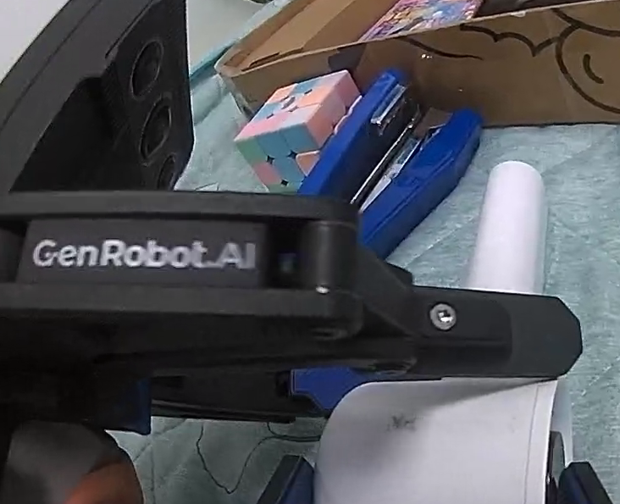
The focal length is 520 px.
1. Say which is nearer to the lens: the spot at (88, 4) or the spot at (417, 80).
the spot at (88, 4)
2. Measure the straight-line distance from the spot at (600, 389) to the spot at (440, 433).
6.6 cm
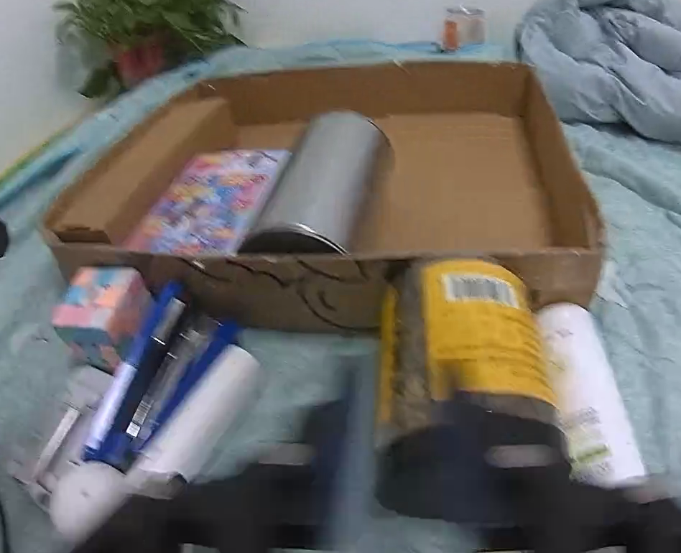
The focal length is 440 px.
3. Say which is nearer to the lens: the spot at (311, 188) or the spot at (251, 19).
the spot at (311, 188)
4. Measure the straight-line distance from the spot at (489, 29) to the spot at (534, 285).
86.0 cm
